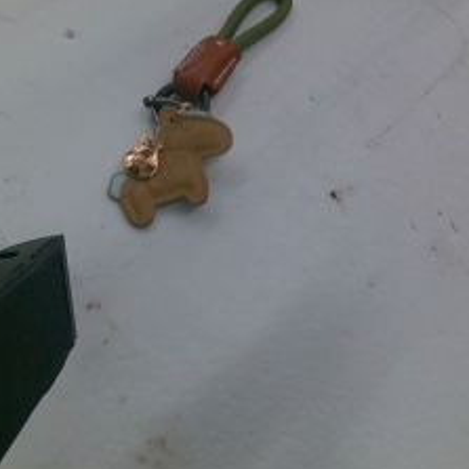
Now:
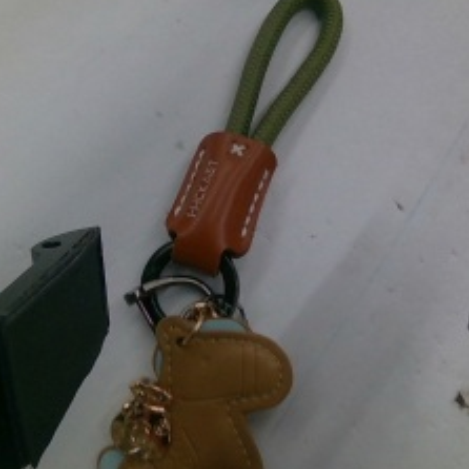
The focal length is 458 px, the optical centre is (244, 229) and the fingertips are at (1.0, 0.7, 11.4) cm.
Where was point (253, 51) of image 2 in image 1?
[238, 7]
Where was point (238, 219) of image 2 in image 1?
[214, 73]
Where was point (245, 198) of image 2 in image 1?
[219, 66]
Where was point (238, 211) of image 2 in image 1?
[214, 70]
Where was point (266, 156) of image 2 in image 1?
[235, 51]
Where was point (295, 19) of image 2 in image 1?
[264, 3]
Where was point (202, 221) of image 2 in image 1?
[194, 70]
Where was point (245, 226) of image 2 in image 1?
[217, 78]
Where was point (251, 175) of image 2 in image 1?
[225, 57]
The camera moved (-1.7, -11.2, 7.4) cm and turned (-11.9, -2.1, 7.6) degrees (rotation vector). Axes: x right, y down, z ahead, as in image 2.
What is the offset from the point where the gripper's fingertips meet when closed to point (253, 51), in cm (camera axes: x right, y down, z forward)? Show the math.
In image 1: (238, 7)
Lens distortion: small
Corrected for the turn = (238, 7) rotated by (11.9, 2.1, -7.6) degrees = (215, -123)
Parallax in y = -123 - 51 = -174 px
Pixels from centre = -123 - 229 = -352 px
Depth = (focal length * move down - pixels from centre * move ahead) / parallax = (458 * (-11.2) - (-352) * 7.4) / (-174) = (-5129.6 - (-2604.8)) / (-174) = -2524.8 / (-174) = 14.5 cm
Right of the camera = (x - centre x) * depth / focal length = (253 - 244) * 14.5 / 458 = 0.3 cm
Down from the camera = (y - centre y) * depth / focal length = (51 - 229) * 14.5 / 458 = -5.6 cm
Offset = (right, down, depth) - fingertips = (0.3, -5.6, 14.5) - (1.0, 0.7, 11.4) = (-0.7, -6.3, 3.1) cm
Between the fingers? no
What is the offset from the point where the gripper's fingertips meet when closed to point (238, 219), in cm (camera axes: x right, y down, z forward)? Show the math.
In image 1: (214, 73)
Lens distortion: small
Corrected for the turn = (214, 73) rotated by (11.9, 2.1, -7.6) degrees = (200, -37)
Parallax in y = -37 - 219 = -256 px
Pixels from centre = -37 - 229 = -266 px
Depth = (focal length * move down - pixels from centre * move ahead) / parallax = (458 * (-11.2) - (-266) * 7.4) / (-256) = (-5129.6 - (-1968.4)) / (-256) = -3161.2 / (-256) = 12.3 cm
Right of the camera = (x - centre x) * depth / focal length = (238 - 244) * 12.3 / 458 = -0.2 cm
Down from the camera = (y - centre y) * depth / focal length = (219 - 229) * 12.3 / 458 = -0.3 cm
Offset = (right, down, depth) - fingertips = (-0.2, -0.3, 12.3) - (1.0, 0.7, 11.4) = (-1.2, -1.0, 0.9) cm
Between the fingers? maybe
